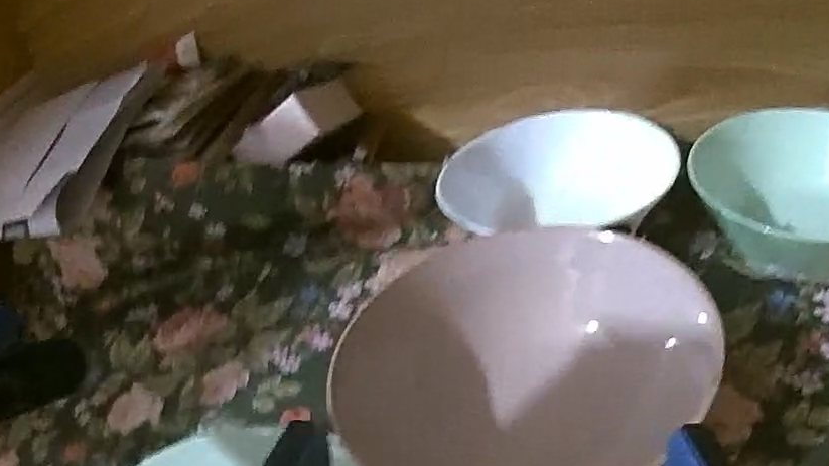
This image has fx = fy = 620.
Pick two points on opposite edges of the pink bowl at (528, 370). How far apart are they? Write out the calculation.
Physical size ≈ 15.3 cm
Edge pixels: (327, 398), (724, 355)
Size in pixels = √((724 - 327)² + (398 - 355)²) = 399 px
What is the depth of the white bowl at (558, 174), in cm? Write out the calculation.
Physical size ≈ 14.5 cm
Edge pixels: (438, 176), (681, 164)
Size in pixels = √((681 - 438)² + (176 - 164)²) = 243 px
Distance from the camera = focal length × physical size / size in pixels = 620 × 14.5 / 243 = 37.0 cm
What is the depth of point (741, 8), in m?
0.33
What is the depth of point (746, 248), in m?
0.30
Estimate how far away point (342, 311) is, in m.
0.36
